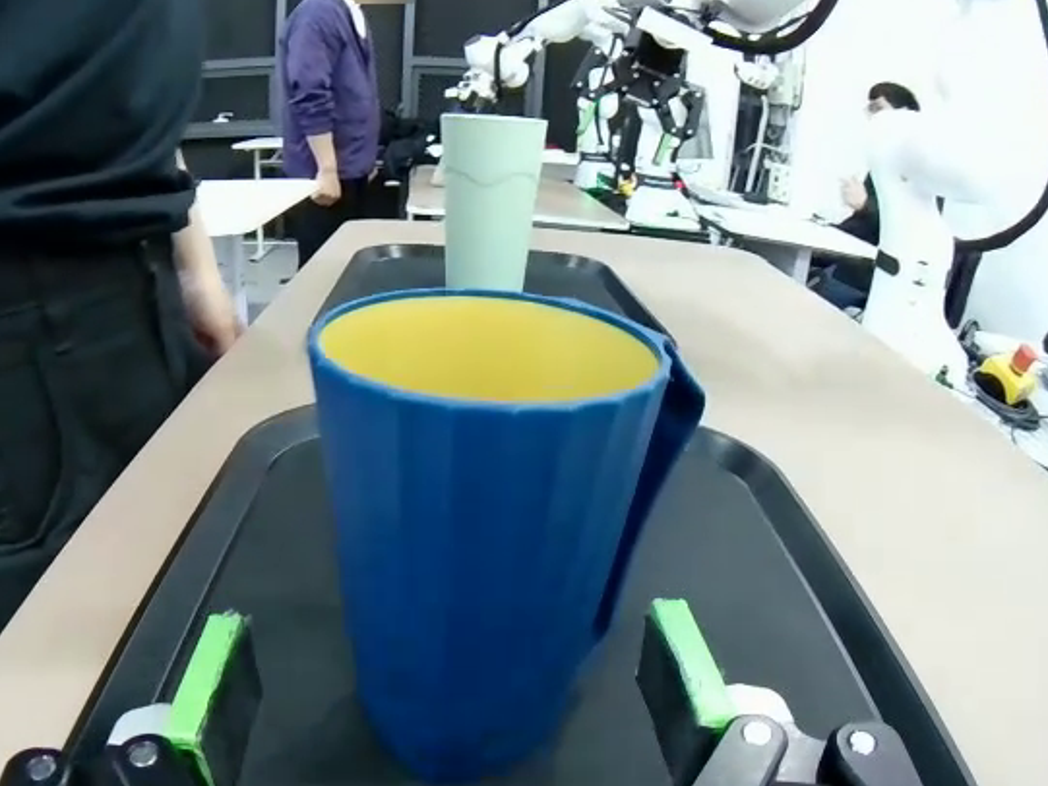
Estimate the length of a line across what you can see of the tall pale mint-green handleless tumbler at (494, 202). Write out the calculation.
True size ≈ 7.2 cm
Edges: (447, 199), (534, 205)
Size in the image = √((534 - 447)² + (205 - 199)²) = 87 px
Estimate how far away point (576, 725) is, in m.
0.20
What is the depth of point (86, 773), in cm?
8.9
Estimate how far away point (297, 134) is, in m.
1.99
